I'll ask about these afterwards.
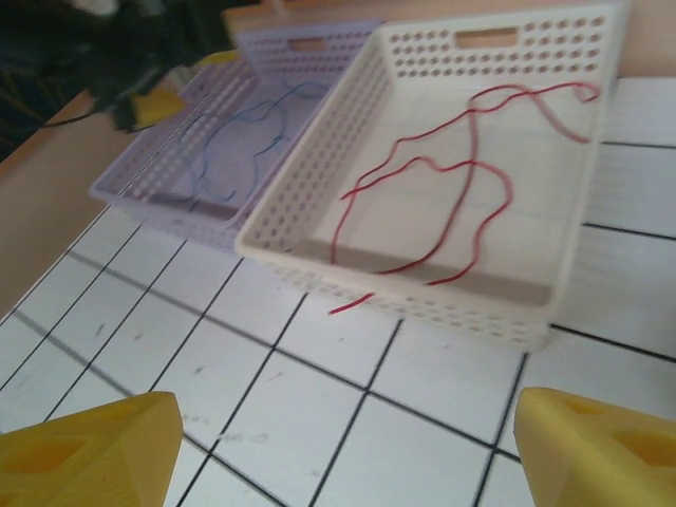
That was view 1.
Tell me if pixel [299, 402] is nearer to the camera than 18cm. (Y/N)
N
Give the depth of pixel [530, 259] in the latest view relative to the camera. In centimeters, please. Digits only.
34.2
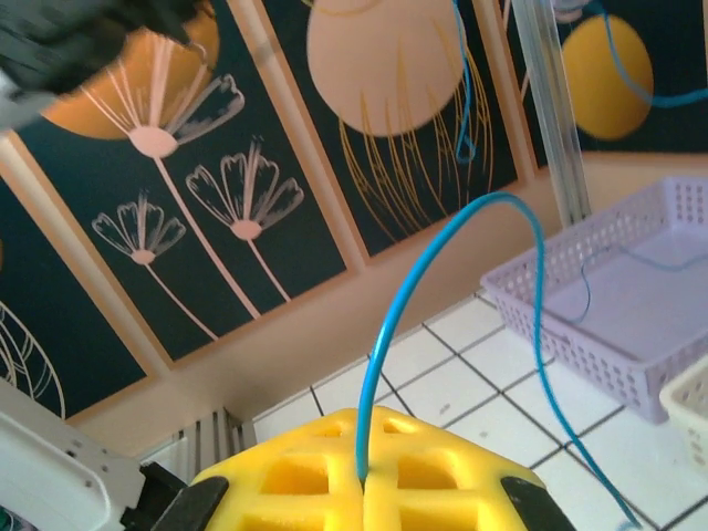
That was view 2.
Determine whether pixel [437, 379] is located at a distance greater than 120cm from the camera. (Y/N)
N
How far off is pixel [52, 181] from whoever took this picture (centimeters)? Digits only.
55.7
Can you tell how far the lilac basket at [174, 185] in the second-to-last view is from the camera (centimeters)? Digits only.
59.1
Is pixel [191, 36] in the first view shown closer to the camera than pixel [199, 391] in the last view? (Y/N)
Y
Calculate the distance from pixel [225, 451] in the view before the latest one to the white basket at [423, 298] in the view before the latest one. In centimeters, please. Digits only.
20.8
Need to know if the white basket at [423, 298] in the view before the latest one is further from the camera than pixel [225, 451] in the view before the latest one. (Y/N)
N
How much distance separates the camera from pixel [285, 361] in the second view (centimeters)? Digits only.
72.5
